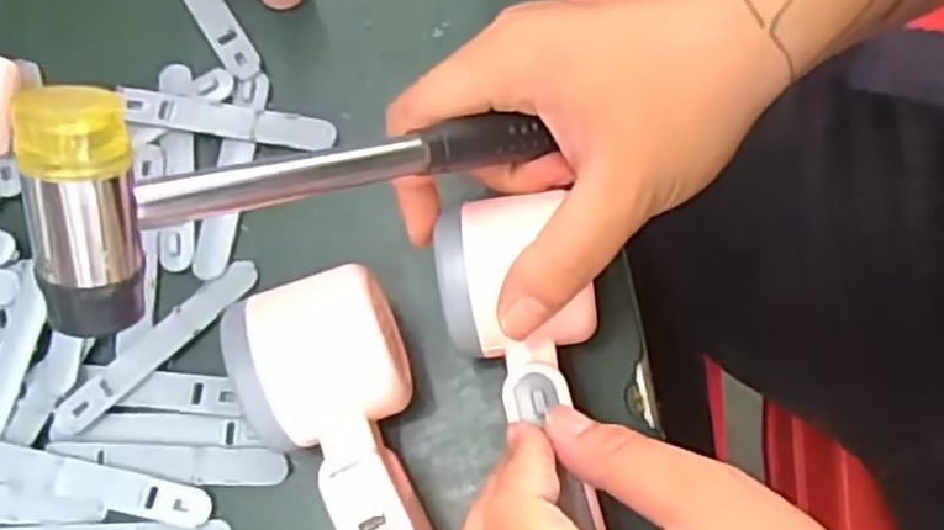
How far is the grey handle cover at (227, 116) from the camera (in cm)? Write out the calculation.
Edge pixels: (124, 104), (337, 138)
True span ~ 9.3 cm
Span in pixels = sqrt((337 - 124)**2 + (138 - 104)**2) = 216 px
Focal length ~ 860 px
Distance = focal length * true span / span in pixels = 860 * 9.3 / 216 = 37.0 cm
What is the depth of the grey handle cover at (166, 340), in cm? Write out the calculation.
Edge pixels: (49, 438), (253, 263)
True span ~ 10.8 cm
Span in pixels = sqrt((253 - 49)**2 + (438 - 263)**2) = 269 px
Distance = focal length * true span / span in pixels = 860 * 10.8 / 269 = 34.5 cm
